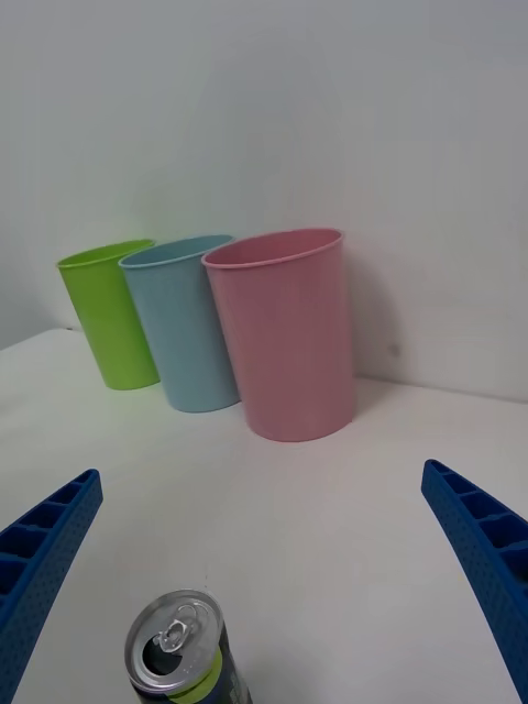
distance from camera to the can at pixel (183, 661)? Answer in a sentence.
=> Seen from the camera, the can at pixel (183, 661) lies at a depth of 210 millimetres.
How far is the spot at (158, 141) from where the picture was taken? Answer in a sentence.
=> The distance between the lens and the spot at (158, 141) is 676 millimetres.
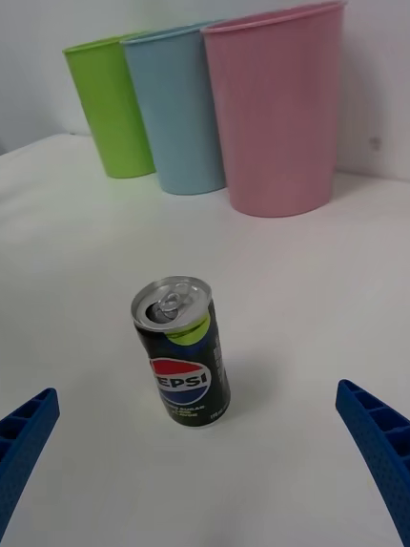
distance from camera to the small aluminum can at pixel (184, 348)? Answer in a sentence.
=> Seen from the camera, the small aluminum can at pixel (184, 348) lies at a depth of 224 millimetres.
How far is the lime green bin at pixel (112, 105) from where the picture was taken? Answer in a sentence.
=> The distance between the lens and the lime green bin at pixel (112, 105) is 648 millimetres.
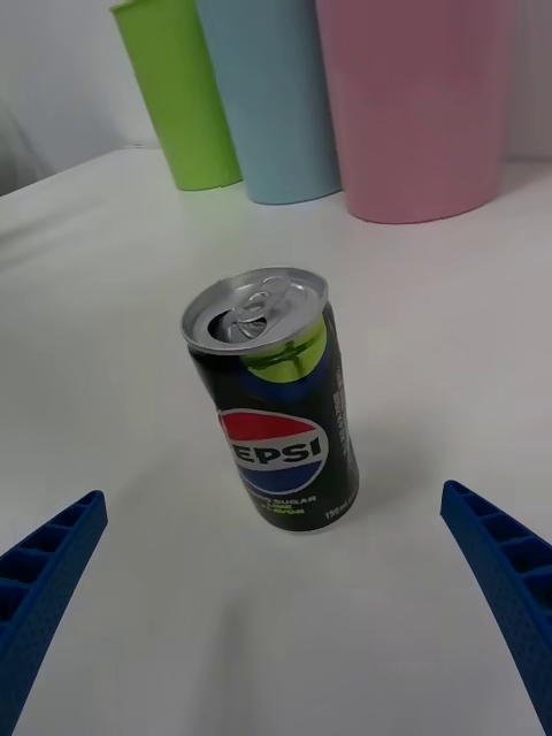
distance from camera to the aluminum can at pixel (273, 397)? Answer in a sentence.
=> Seen from the camera, the aluminum can at pixel (273, 397) lies at a depth of 148 millimetres.
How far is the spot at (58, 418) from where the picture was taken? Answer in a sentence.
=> The distance between the lens and the spot at (58, 418) is 302 millimetres.
